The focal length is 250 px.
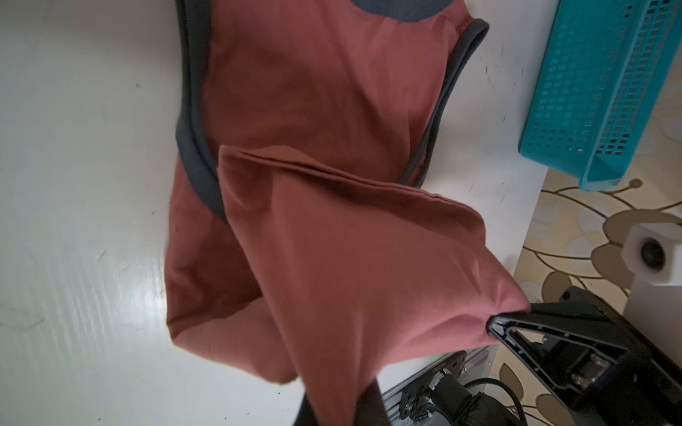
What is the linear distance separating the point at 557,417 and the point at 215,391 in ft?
2.62

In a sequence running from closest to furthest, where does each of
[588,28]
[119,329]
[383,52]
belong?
1. [119,329]
2. [383,52]
3. [588,28]

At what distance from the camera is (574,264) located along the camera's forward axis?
0.55 m

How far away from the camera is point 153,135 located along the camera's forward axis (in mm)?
163

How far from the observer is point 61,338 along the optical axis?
168mm

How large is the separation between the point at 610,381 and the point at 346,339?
0.769 feet

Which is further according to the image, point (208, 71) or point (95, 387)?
point (95, 387)

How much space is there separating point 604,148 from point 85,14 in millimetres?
744

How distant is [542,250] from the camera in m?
0.60

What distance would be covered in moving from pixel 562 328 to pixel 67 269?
353 millimetres

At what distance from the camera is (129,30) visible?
144mm

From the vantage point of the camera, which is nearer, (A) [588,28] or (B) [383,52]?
(B) [383,52]

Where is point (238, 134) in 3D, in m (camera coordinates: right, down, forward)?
(-0.077, -0.055, 0.185)

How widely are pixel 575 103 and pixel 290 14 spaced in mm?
407

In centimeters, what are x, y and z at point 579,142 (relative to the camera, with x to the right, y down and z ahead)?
(33.8, -9.3, 34.3)

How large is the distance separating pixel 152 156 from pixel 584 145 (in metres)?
0.50

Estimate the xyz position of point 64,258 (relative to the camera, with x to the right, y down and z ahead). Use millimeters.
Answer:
(-177, 27, 157)

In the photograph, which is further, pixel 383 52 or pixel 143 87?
pixel 383 52

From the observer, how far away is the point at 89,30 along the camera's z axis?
136 millimetres

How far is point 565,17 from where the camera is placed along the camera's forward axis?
0.36 m

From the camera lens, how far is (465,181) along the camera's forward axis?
14.61 inches

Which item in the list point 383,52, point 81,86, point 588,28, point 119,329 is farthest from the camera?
point 588,28

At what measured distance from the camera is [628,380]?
6.96 inches
